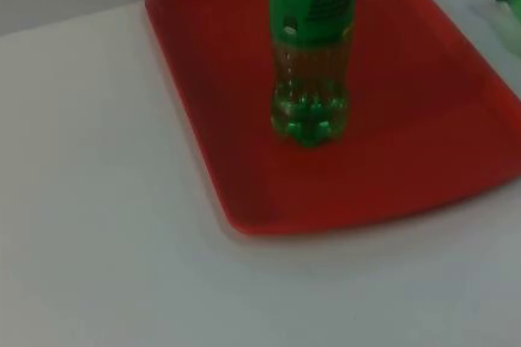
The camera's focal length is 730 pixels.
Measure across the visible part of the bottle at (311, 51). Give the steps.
Actual size: about 5.4 cm
Edges: (274, 51), (349, 51)
Apparent size = 349 - 274 = 75 px
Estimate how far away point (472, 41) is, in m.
0.673
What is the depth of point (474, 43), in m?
0.670
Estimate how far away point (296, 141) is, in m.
0.584
